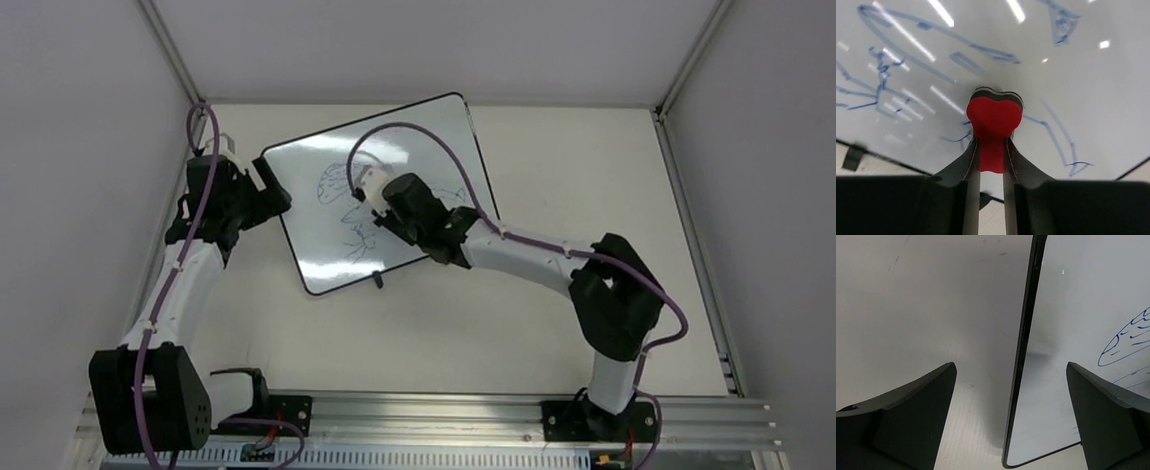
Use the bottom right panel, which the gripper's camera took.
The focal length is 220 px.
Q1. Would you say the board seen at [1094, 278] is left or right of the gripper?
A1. right

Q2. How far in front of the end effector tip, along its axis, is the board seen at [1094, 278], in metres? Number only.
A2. 0.034

